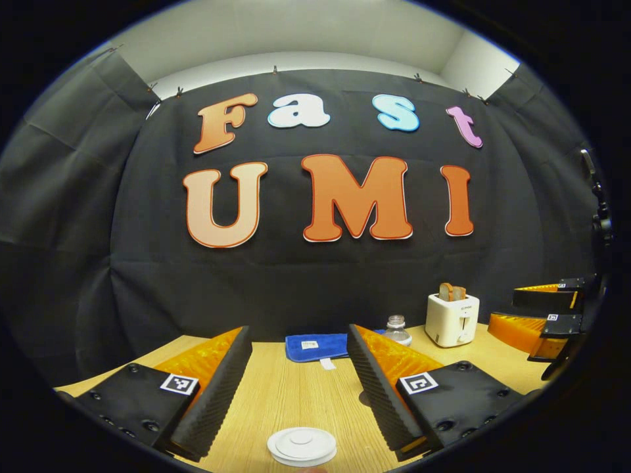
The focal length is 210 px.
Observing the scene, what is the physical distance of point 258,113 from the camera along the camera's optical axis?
682mm

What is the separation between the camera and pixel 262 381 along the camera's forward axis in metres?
0.381

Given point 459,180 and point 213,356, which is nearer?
point 213,356

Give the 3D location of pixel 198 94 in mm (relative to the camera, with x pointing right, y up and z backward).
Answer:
(-542, 791, -673)

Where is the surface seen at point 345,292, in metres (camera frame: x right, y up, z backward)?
(0.096, -0.197, -0.635)

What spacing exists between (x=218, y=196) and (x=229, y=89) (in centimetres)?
63.7

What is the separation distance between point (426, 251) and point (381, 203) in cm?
22.7

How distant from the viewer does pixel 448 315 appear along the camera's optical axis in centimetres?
43.8

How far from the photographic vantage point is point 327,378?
400 mm

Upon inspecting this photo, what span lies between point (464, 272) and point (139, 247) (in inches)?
45.00

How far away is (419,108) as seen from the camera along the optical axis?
2.263 feet

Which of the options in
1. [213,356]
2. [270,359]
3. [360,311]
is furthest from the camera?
[360,311]

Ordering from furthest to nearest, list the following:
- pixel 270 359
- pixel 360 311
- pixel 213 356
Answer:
pixel 360 311
pixel 270 359
pixel 213 356

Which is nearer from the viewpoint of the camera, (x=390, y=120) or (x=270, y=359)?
(x=270, y=359)

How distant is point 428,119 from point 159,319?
1.421m

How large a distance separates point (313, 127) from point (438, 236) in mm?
613

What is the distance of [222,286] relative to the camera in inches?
24.79

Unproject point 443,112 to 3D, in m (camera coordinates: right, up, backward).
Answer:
(0.610, 0.650, -0.671)

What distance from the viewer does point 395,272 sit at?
2.039 ft

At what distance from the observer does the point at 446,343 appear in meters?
0.427

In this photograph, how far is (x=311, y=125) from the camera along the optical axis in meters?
0.689

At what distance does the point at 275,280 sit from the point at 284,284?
1.28 inches

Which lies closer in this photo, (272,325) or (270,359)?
(270,359)
